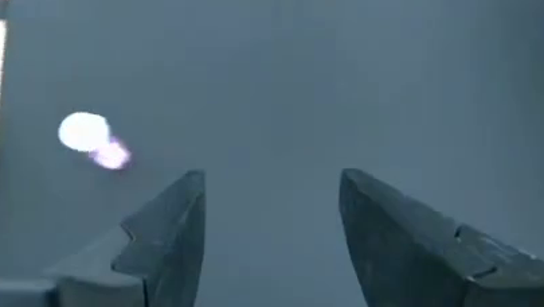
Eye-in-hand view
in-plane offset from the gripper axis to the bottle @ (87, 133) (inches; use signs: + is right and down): (-4.3, 2.5)
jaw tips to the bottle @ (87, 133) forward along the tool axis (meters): 0.181
